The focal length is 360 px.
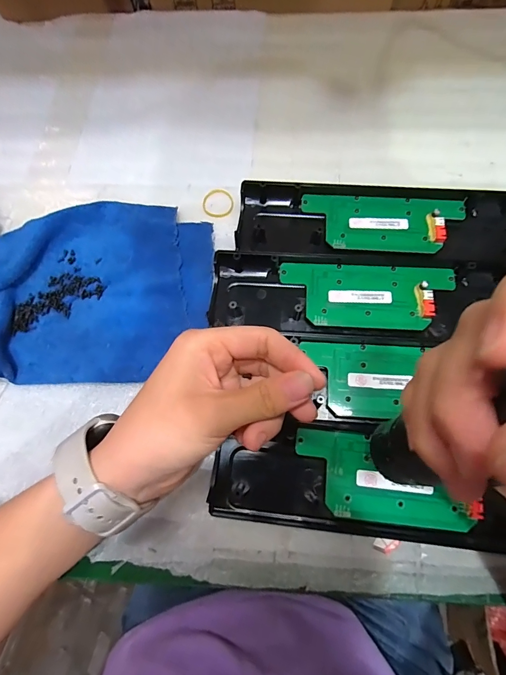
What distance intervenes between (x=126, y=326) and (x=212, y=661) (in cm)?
28.2

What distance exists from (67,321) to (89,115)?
233mm

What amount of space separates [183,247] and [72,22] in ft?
1.220

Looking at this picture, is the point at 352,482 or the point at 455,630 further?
the point at 455,630

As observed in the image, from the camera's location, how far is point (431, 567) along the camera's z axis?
0.772ft

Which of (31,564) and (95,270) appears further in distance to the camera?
(95,270)

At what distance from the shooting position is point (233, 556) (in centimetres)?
24.4

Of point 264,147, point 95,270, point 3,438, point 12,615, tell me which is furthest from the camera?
point 264,147

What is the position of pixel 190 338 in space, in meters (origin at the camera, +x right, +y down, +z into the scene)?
(-0.035, 0.001, 0.199)

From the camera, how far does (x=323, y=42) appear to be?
413 mm

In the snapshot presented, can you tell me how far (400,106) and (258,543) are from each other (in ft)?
1.367

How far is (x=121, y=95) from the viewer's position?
15.12 inches

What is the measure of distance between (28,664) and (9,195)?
727 mm

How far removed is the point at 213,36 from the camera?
1.382 feet

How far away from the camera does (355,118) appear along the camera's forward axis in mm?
370

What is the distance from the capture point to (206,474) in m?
0.255

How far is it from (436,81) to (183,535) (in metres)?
0.471

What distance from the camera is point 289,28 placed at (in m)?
0.423

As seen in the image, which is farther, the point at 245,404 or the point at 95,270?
the point at 95,270

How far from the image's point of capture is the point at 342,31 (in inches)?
16.35

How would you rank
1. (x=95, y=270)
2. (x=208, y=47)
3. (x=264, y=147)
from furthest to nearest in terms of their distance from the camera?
(x=208, y=47) > (x=264, y=147) > (x=95, y=270)

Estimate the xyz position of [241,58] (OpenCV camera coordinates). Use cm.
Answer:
(-1.3, -31.4, 40.7)

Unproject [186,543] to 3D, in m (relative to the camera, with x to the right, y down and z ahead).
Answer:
(-0.045, 0.139, 0.243)
